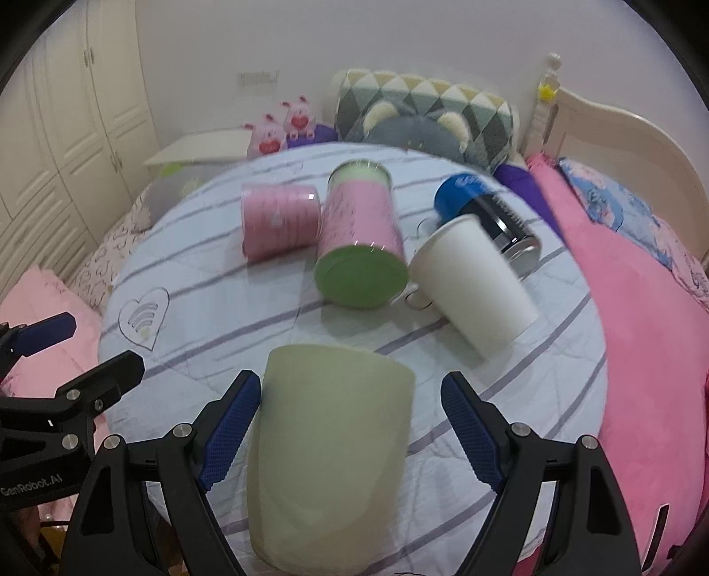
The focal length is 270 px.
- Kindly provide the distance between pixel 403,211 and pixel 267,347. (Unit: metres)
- 0.208 m
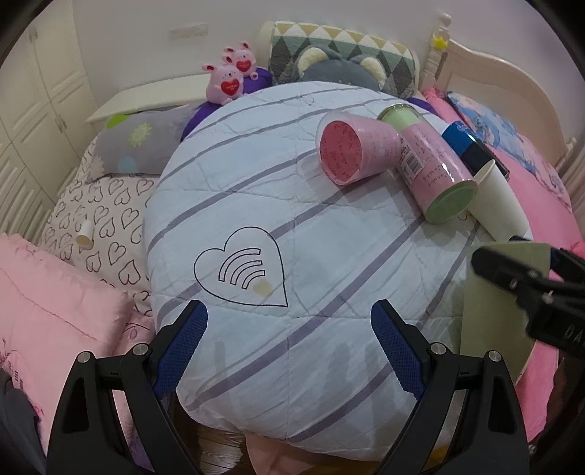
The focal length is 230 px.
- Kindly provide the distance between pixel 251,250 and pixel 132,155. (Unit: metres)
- 0.911 m
